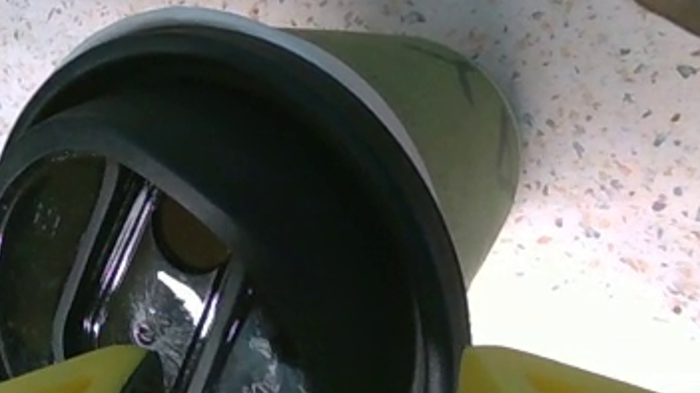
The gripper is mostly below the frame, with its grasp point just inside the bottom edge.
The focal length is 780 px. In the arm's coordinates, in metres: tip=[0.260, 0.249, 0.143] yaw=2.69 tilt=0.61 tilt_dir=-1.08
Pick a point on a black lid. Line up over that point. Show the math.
Black lid: pixel (312, 340)
Going straight down, the gripper lands at: (349, 345)
Gap right in the image ≈ -0.003 m
Gap up in the image ≈ 0.002 m
Image right, in the arm's axes = (cos(yaw), sin(yaw)) = (cos(2.69), sin(2.69)) = (-0.900, 0.436)
Image up, in the arm's axes = (-sin(yaw), cos(yaw)) = (-0.436, -0.900)
Move = gap right × image right + gap up × image up = -0.003 × (-0.900, 0.436) + 0.002 × (-0.436, -0.900) = (0.002, -0.003) m
Target = tip + move = (0.260, 0.249) + (0.002, -0.003) = (0.262, 0.246) m
Length of the move = √(0.002² + (-0.003)²) = 0.004 m
Already lined up (within 0.02 m)? 0.004 < 0.02, so yes
